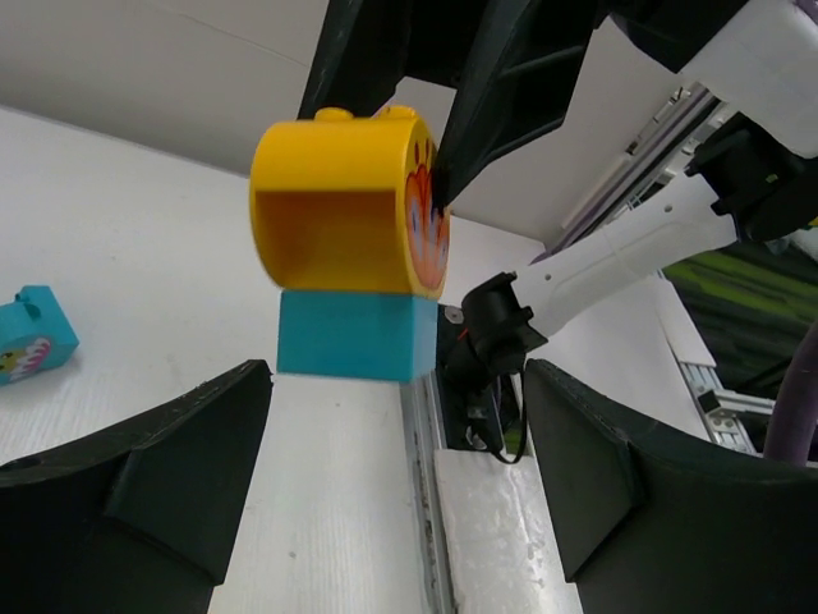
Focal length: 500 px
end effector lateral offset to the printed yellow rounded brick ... 8 mm to the left.
